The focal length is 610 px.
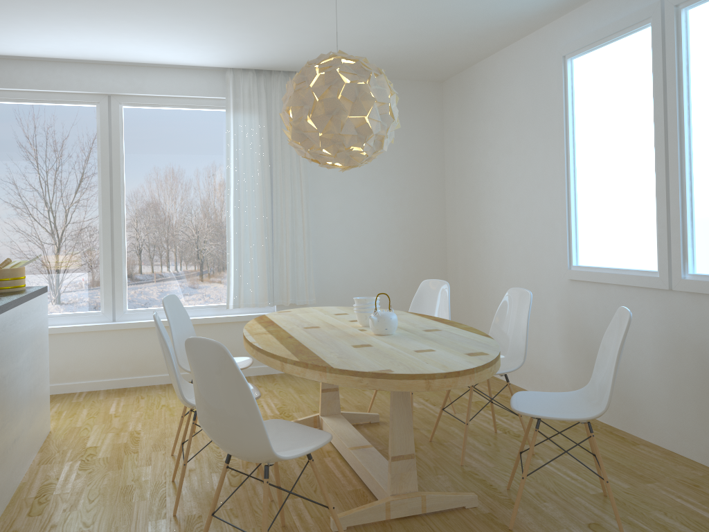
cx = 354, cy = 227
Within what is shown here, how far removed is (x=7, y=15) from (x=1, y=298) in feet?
6.30

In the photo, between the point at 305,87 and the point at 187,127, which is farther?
the point at 187,127

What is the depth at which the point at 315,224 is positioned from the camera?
563cm

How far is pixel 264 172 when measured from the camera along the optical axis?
5.41 m

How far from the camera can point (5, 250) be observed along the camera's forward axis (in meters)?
4.95

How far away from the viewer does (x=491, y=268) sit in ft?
17.1

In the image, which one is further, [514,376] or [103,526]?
[514,376]

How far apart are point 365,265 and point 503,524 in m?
3.33

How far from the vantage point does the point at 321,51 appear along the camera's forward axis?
490 centimetres

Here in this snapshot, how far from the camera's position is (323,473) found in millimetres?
3193

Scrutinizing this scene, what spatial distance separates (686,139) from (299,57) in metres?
3.02

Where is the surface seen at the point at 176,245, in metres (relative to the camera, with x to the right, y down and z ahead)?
(-1.56, 0.16, 5.35)

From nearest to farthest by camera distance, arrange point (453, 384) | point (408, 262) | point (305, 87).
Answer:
point (453, 384) → point (305, 87) → point (408, 262)

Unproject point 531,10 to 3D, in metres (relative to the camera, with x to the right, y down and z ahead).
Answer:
(1.18, -1.45, 4.08)

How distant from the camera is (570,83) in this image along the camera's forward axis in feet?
13.6

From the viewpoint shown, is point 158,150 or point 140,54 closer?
point 140,54

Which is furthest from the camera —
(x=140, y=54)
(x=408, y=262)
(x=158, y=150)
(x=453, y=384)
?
(x=408, y=262)

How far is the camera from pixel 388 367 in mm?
2373

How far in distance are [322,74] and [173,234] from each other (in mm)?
2793

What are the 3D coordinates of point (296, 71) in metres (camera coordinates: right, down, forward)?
(-0.52, -1.40, 5.52)

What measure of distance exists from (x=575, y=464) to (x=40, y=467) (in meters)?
2.90

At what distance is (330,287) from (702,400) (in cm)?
322

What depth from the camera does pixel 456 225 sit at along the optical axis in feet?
19.1
